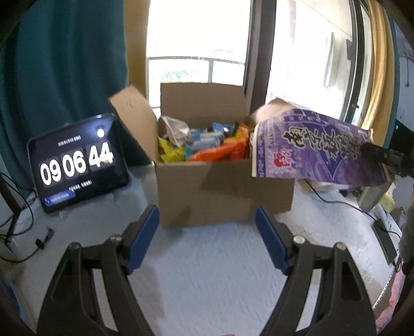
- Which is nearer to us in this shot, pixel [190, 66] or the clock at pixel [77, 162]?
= clock at pixel [77, 162]
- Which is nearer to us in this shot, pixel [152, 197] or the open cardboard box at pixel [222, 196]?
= open cardboard box at pixel [222, 196]
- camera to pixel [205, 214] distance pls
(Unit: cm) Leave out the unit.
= 26
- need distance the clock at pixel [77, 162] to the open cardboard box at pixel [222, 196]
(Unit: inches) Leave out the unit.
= 12
